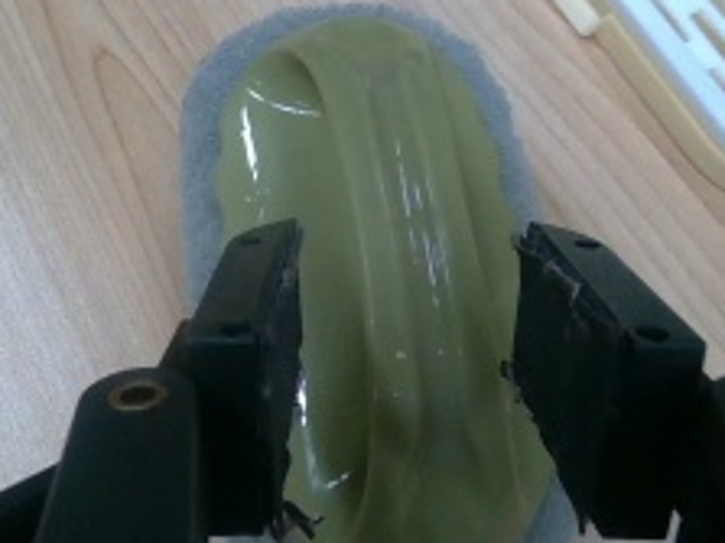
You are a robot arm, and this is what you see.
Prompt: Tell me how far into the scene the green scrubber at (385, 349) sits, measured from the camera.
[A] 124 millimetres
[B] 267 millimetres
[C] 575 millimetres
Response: [A]

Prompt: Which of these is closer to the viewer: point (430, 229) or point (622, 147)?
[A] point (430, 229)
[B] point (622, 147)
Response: [A]

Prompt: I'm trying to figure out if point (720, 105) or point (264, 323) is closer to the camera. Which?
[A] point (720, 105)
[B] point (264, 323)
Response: [B]

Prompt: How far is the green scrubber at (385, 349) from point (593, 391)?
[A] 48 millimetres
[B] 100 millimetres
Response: [A]

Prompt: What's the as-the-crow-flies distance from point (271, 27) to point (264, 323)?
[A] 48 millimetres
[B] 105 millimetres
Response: [B]

